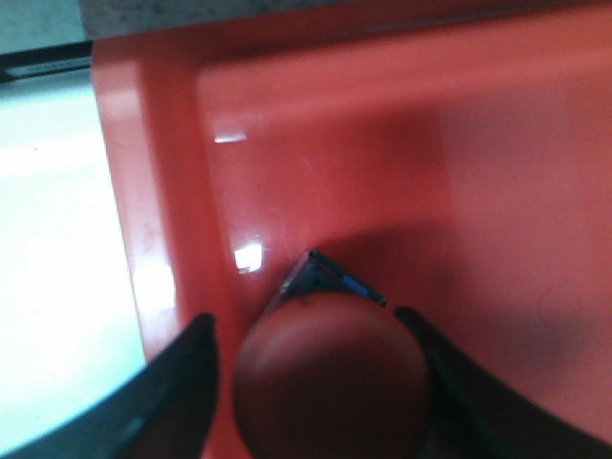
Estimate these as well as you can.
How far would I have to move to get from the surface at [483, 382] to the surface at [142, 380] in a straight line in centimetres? around 5.9 centimetres
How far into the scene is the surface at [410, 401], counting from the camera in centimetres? around 8.5 centimetres
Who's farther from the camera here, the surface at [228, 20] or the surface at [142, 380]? the surface at [228, 20]
